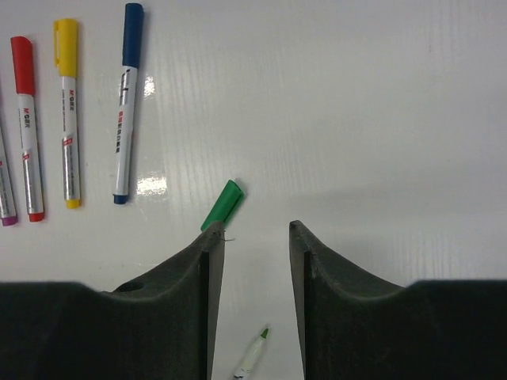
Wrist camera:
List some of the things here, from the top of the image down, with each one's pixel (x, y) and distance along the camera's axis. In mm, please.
blue marker: [134, 12]; 211 mm
yellow marker: [65, 30]; 222 mm
red marker: [21, 47]; 233 mm
green marker cap: [231, 196]; 210 mm
purple marker: [8, 214]; 254 mm
green marker: [249, 360]; 226 mm

